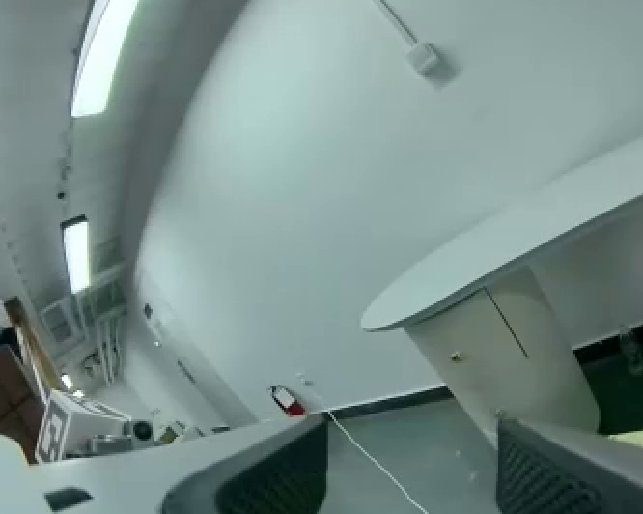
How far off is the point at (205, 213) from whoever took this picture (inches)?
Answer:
Roughly 74.0 in.
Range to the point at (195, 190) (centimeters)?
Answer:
Roughly 186.1 cm.
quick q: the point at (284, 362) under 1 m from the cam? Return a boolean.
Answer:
False
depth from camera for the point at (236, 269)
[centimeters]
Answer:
Roughly 188.2 cm.
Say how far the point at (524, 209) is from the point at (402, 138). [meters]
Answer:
Roughly 0.516 m.
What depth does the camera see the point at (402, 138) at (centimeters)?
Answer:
Roughly 98.7 cm.
